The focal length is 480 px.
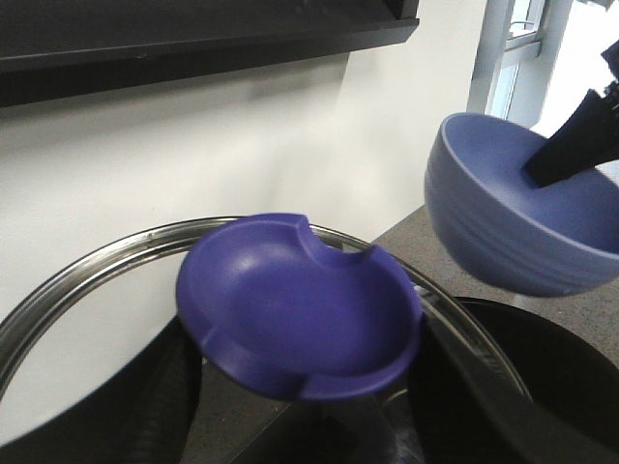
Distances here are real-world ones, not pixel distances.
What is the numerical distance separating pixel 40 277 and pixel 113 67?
0.518ft

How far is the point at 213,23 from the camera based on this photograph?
297 mm

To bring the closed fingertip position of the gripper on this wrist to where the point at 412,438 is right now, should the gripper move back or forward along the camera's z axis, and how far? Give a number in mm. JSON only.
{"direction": "back", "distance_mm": 34}

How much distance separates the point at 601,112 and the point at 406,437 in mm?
304

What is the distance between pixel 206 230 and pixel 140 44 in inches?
4.91

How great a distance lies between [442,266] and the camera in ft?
2.154

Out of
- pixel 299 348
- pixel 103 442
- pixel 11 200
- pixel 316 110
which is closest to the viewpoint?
pixel 103 442

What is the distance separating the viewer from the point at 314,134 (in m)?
0.516

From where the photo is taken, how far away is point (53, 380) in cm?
34.7

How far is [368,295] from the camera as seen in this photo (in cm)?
12.2

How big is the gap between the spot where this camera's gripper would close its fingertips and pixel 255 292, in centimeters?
1.9

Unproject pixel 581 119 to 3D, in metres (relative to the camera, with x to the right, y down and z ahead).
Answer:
(0.182, -0.062, 0.322)

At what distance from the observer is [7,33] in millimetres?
214

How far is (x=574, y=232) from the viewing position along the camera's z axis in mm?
331

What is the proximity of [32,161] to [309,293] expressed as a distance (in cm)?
24.5

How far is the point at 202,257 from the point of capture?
11.7 cm

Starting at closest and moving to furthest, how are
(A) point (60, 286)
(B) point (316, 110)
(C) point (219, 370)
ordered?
(C) point (219, 370)
(A) point (60, 286)
(B) point (316, 110)

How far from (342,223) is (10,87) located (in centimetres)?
45.5

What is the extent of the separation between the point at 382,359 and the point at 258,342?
28 mm

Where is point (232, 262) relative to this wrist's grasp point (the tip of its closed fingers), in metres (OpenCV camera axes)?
(-0.020, -0.020, 0.008)

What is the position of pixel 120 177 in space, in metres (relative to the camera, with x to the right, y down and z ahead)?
(-0.136, -0.025, 0.344)

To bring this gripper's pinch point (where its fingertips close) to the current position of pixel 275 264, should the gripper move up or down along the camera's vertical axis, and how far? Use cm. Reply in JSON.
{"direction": "up", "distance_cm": 1.9}

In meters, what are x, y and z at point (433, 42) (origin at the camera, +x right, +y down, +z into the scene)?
(0.170, -0.235, 0.659)

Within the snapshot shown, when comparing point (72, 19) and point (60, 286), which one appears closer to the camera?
point (60, 286)

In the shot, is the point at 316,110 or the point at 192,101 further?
the point at 316,110

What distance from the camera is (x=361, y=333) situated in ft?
0.370

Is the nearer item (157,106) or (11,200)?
(11,200)
